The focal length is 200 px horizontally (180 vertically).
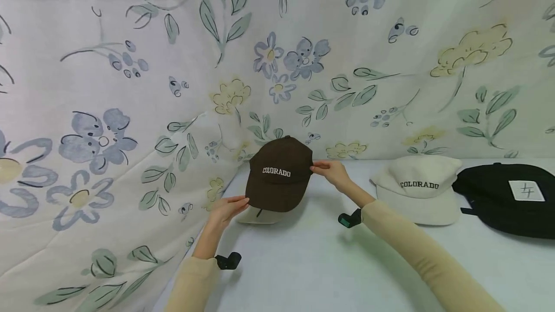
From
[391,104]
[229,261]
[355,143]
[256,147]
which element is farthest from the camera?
[256,147]

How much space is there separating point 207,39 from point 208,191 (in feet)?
1.485

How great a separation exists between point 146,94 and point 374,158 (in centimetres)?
68.2

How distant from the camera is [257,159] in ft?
1.872

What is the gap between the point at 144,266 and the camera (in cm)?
41.8

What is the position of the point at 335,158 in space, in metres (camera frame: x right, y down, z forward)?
(0.209, 0.009, 0.737)

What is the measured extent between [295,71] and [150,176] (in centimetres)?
43.5

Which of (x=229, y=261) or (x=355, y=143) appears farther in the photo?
(x=355, y=143)

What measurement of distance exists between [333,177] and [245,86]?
0.360 metres

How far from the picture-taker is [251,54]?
520mm

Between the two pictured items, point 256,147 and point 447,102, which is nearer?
point 447,102

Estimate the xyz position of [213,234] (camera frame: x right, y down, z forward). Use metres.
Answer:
(-0.134, 0.182, 0.421)

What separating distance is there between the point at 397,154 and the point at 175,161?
0.662 metres

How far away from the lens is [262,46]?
0.522 metres

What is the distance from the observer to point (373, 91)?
1.757 feet

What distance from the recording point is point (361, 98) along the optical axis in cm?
55.1

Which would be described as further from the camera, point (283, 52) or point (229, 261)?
point (283, 52)

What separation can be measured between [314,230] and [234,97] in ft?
1.492

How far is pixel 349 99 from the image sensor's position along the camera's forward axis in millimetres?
558

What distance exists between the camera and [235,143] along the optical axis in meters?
0.678

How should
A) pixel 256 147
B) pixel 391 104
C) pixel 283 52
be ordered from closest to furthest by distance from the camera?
pixel 283 52 → pixel 391 104 → pixel 256 147

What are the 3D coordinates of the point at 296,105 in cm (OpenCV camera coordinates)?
(5.6, -16.9, 61.4)

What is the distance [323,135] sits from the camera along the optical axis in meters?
0.663
